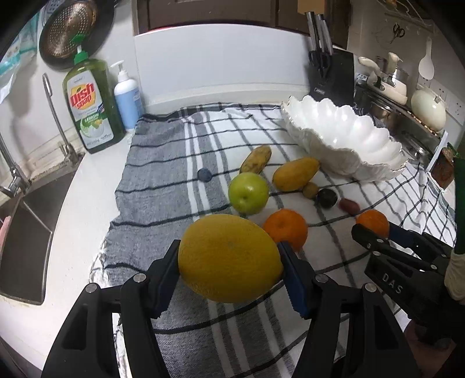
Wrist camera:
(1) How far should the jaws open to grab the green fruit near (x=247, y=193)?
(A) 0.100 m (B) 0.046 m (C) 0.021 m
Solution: (B) 0.046 m
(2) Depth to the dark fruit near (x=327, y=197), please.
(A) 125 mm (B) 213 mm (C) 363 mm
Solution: (B) 213 mm
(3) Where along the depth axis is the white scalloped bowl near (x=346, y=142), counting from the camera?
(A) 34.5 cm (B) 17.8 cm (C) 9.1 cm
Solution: (A) 34.5 cm
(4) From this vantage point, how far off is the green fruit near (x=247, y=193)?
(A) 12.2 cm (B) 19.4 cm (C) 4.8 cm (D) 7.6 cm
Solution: (B) 19.4 cm
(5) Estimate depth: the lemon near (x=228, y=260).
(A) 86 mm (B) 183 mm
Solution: (A) 86 mm
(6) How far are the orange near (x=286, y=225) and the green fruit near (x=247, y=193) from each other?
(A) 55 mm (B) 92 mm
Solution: (A) 55 mm
